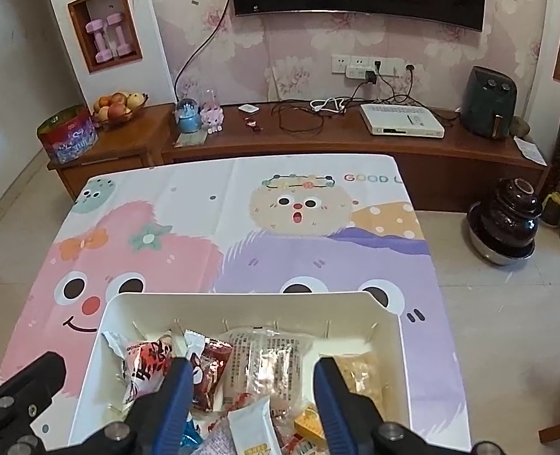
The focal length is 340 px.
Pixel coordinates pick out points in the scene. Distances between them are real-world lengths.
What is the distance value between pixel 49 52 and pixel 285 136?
2.420 metres

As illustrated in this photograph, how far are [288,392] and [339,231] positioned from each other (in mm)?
274

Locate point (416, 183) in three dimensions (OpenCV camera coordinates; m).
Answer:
(0.596, -0.204, 1.400)

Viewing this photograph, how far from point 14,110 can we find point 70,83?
73.1 centimetres

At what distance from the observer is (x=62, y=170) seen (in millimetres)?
1207

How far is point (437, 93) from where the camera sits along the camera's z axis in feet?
4.807

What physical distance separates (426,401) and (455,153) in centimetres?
120.1

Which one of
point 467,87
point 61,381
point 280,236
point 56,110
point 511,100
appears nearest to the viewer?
point 61,381

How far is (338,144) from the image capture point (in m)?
1.277

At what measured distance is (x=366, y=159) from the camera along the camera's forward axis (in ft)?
2.149

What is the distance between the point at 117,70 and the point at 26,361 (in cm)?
137.5

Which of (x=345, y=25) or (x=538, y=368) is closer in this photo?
(x=538, y=368)

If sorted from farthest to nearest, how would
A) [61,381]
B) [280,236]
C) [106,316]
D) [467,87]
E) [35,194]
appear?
[35,194], [467,87], [280,236], [106,316], [61,381]

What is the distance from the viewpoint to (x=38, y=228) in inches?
64.72

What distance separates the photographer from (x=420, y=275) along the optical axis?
44.7 centimetres

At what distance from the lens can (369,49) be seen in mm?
1360

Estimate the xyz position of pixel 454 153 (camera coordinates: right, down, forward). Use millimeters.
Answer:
(718, -324, 1255)

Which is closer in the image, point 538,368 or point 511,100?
point 538,368

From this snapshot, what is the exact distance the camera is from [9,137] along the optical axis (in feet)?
6.133

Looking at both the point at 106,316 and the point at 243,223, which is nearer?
the point at 106,316

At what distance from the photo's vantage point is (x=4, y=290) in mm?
1323

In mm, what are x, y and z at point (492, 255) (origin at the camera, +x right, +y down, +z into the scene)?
(893, 82, 1226)

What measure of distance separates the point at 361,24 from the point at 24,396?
1599mm
